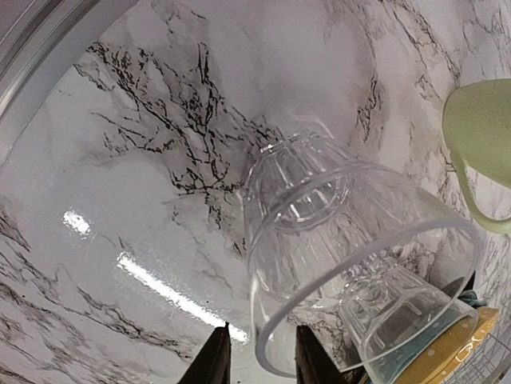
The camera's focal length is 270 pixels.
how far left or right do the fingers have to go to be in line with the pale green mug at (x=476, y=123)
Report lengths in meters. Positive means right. 0.145
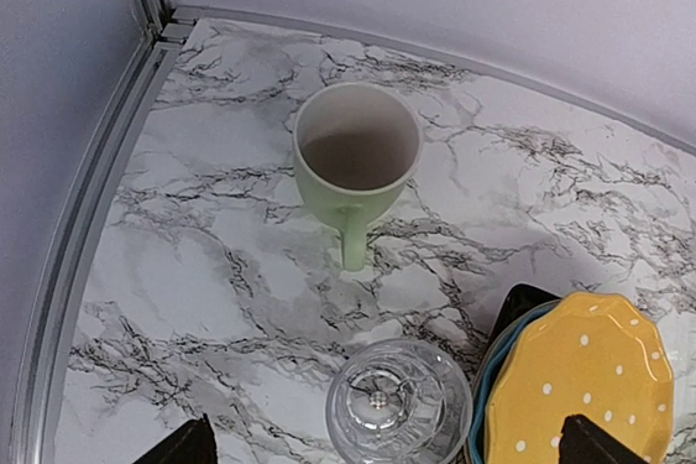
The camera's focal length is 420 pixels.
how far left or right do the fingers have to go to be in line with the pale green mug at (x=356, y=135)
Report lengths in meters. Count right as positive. -0.021
